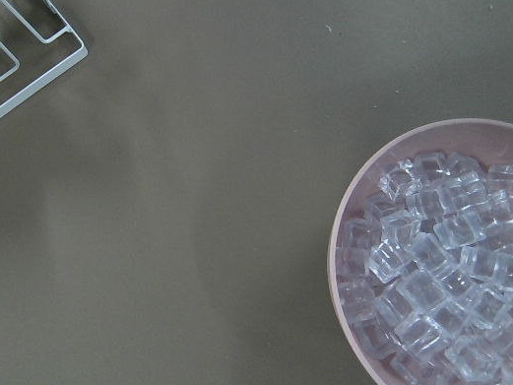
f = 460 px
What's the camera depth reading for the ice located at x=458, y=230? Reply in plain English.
As far as I can tell, the ice located at x=458, y=230 is 0.327 m from the camera.

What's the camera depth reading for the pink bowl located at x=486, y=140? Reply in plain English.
As far as I can tell, the pink bowl located at x=486, y=140 is 0.318 m from the camera.

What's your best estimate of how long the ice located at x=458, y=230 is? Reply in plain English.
In real life, the ice located at x=458, y=230 is about 0.030 m long.

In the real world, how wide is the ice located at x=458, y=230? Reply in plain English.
For the ice located at x=458, y=230, the width is 0.020 m.

